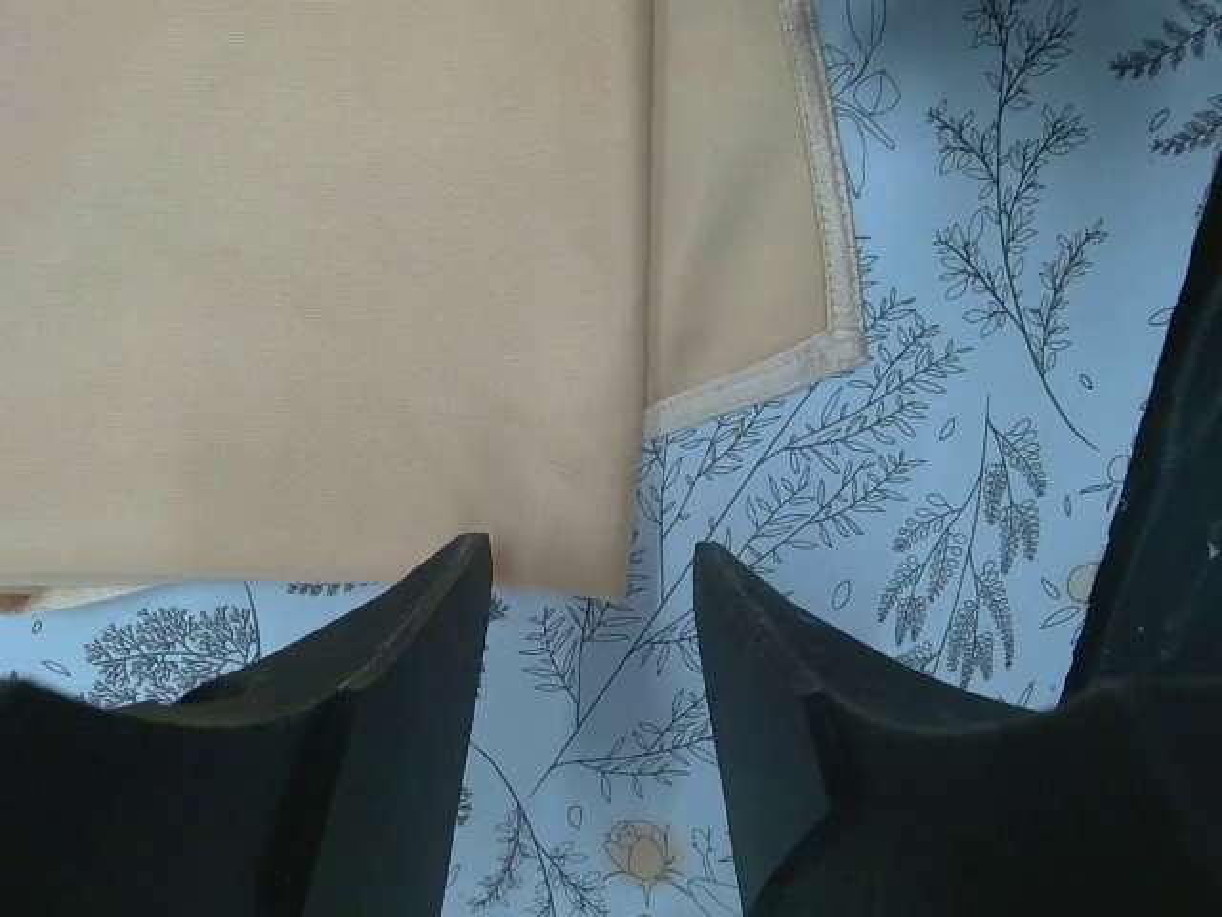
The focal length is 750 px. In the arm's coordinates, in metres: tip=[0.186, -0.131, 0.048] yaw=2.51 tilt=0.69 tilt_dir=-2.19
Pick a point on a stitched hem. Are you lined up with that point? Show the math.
Stitched hem: at (837, 348)
Going straight down, the gripper lands at: (591, 529)
Gap right in the picture ≈ 0.057 m
Gap up in the picture ≈ 0.041 m
Picture right, in the arm's axes = (cos(yaw), sin(yaw)) = (cos(2.51), sin(2.51)) = (-0.807, 0.590)
Picture up, in the arm's axes = (-sin(yaw), cos(yaw)) = (-0.590, -0.807)
Move = gap right * picture right + gap up * picture up = 0.057 * (-0.807, 0.590) + 0.041 * (-0.590, -0.807) = (-0.070, 0.001) m
Goal = tip + move = (0.186, -0.131) + (-0.070, 0.001) = (0.116, -0.130) m
Distance to move = sqrt((-0.070)^2 + 0.001^2) = 0.070 m
Lined up (within 0.02 m)? 0.070 >= 0.02, so no
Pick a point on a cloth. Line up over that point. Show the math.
Cloth: at (363, 276)
Going straight down, the gripper lands at: (591, 529)
Gap right in the picture ≈ -0.049 m
Gap up in the picture ≈ 0.056 m
Picture right, in the arm's axes = (cos(yaw), sin(yaw)) = (cos(2.51), sin(2.51)) = (-0.807, 0.590)
Picture up, in the arm's axes = (-sin(yaw), cos(yaw)) = (-0.590, -0.807)
Move = gap right * picture right + gap up * picture up = -0.049 * (-0.807, 0.590) + 0.056 * (-0.590, -0.807) = (0.007, -0.074) m
Goal = tip + move = (0.186, -0.131) + (0.007, -0.074) = (0.193, -0.205) m
Distance to move = sqrt(0.007^2 + (-0.074)^2) = 0.074 m
Lined up to begin with (within 0.02 m)? 0.074 >= 0.02, so no
